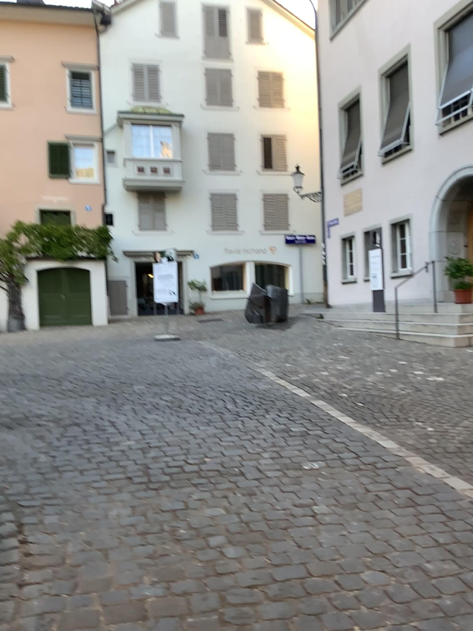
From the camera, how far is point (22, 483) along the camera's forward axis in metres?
3.50

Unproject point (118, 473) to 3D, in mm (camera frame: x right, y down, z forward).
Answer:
(-819, 1150, 3658)

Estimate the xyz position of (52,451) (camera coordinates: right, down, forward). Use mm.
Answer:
(-1465, 1136, 4176)

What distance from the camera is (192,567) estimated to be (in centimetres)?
243

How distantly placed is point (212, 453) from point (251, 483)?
667 millimetres

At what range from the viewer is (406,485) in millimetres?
3432

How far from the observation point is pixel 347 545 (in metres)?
2.64

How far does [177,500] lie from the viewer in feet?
10.5

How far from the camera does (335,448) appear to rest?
4188 mm

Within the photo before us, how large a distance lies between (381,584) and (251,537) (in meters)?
0.70

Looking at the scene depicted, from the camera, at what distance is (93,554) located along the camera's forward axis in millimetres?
2537

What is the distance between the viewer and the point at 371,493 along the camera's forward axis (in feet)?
10.8

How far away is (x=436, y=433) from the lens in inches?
179

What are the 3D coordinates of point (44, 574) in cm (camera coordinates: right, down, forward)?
(-86, 120, 236)
